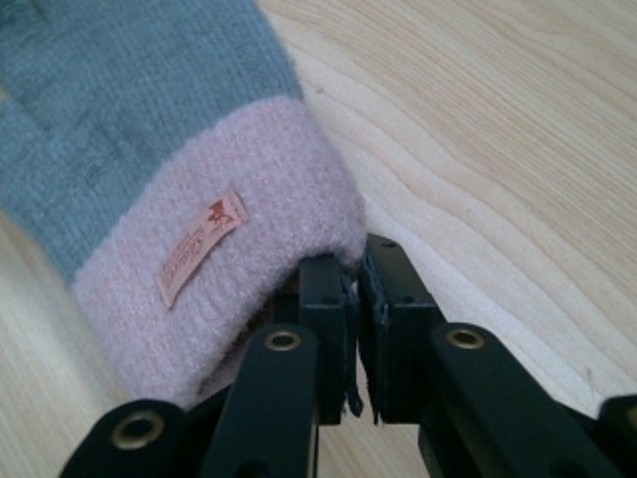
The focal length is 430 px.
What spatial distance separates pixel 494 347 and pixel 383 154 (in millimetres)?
141

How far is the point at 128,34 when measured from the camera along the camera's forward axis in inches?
6.64

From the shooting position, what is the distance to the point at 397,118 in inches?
8.08

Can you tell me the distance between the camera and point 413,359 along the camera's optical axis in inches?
2.94

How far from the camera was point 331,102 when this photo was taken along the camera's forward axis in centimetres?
20.8

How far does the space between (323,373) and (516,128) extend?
17.6 cm

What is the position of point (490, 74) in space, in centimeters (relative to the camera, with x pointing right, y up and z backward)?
(8.6, 8.2, -21.7)

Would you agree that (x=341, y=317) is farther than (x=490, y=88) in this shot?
No

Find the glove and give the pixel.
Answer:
(116, 102)

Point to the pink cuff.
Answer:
(217, 261)

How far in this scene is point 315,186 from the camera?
10.6 centimetres

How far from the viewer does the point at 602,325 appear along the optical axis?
0.169 meters

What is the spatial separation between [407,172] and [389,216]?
0.078ft

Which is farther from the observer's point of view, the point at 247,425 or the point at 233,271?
the point at 233,271

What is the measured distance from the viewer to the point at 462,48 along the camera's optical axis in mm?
223

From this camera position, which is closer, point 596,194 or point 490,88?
point 596,194

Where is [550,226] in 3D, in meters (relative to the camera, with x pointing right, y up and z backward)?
(0.098, 0.005, -0.185)

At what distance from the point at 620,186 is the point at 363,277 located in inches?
6.41

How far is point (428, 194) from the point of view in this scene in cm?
19.0
